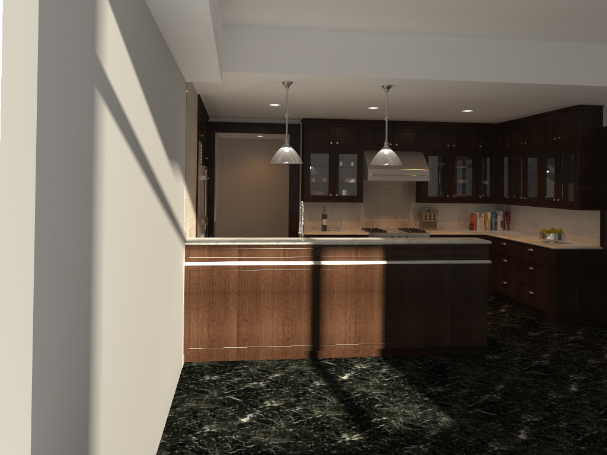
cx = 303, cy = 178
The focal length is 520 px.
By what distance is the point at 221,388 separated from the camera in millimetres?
4091

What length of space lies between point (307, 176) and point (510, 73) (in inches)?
140

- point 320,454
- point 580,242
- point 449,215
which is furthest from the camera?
point 449,215

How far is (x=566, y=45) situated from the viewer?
5.01 metres

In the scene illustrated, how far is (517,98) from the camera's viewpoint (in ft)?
19.1

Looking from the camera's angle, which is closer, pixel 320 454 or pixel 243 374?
pixel 320 454

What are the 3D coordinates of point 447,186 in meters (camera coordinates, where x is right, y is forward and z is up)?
(2.23, 8.07, -0.13)

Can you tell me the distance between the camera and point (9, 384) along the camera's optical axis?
84 cm

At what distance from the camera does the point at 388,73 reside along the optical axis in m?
4.79

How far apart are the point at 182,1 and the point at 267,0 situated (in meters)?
1.55

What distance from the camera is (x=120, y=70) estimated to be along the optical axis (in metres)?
2.03

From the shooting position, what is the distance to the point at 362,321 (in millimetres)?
4822

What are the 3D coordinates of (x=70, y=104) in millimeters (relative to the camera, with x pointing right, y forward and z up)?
(-639, 1437, 202)

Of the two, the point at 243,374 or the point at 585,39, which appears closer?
the point at 243,374

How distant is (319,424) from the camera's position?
11.5 ft

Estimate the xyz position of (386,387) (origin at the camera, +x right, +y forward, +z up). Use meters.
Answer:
(0.66, 4.17, -1.67)

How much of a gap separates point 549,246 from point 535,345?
138 centimetres

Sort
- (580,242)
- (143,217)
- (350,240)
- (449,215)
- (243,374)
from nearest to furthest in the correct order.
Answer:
(143,217) → (243,374) → (350,240) → (580,242) → (449,215)

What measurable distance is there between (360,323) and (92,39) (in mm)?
3830

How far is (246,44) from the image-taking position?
463 cm

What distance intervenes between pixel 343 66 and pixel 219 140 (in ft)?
21.9

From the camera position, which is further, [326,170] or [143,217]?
[326,170]

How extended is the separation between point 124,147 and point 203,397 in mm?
2520
